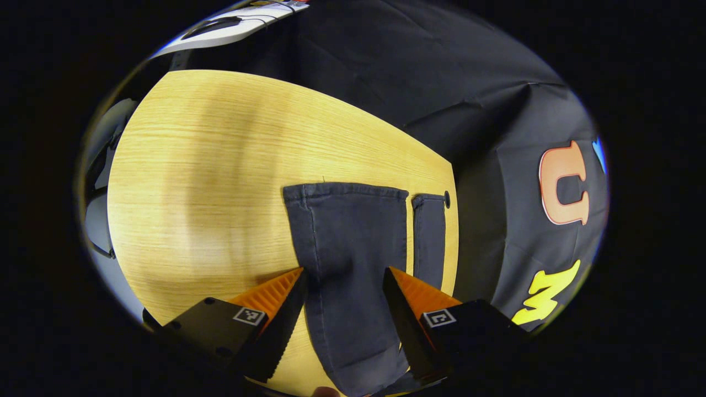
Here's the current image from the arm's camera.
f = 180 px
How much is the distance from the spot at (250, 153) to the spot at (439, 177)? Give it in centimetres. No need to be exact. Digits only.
43
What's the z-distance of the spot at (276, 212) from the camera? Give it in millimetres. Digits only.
122
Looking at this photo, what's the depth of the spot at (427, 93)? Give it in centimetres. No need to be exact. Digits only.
46
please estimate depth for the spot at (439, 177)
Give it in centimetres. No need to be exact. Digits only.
41
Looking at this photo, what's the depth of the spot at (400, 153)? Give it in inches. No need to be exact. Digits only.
10
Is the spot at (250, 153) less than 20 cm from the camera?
yes
